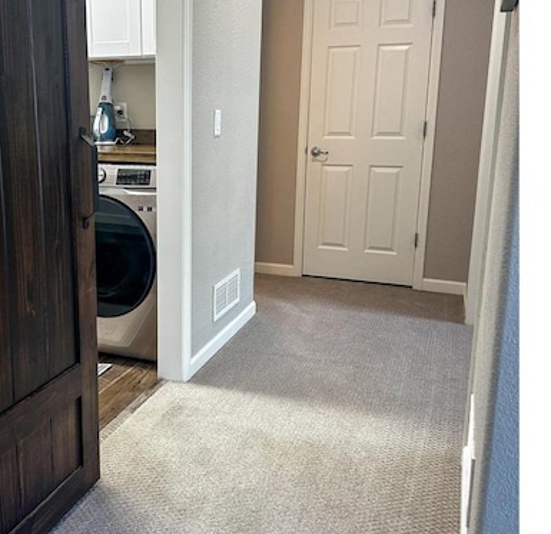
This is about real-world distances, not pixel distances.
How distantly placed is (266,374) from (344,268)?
5.12 feet

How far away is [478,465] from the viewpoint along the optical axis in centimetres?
104

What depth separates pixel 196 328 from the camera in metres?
2.32

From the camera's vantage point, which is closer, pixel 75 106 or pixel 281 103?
pixel 75 106

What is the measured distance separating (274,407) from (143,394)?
535mm

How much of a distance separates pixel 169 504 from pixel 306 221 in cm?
248

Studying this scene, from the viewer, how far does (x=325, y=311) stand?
3.11 metres

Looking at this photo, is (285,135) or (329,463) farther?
(285,135)

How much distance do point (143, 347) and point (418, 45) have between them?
2.46m

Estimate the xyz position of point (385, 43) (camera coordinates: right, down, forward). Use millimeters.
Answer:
(723, -1462, 3242)

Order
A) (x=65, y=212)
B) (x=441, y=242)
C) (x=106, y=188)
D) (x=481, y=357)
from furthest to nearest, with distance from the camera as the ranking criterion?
(x=441, y=242) → (x=106, y=188) → (x=65, y=212) → (x=481, y=357)

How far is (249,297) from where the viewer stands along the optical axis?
2.94 meters

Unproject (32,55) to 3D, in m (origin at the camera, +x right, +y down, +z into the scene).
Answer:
(-0.55, -0.48, 1.19)

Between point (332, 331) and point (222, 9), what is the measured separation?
5.50 ft

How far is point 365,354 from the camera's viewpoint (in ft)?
8.26

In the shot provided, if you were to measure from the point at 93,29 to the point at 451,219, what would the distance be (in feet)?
7.76

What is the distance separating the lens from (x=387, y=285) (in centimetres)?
359

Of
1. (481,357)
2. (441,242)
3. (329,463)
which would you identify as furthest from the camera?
(441,242)

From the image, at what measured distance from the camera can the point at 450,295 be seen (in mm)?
3408

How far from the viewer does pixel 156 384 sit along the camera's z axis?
223 cm

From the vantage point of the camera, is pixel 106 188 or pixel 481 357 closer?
pixel 481 357

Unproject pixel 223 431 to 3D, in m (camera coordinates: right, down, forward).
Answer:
(-0.18, 0.58, 1.88)

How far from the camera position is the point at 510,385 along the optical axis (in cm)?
93
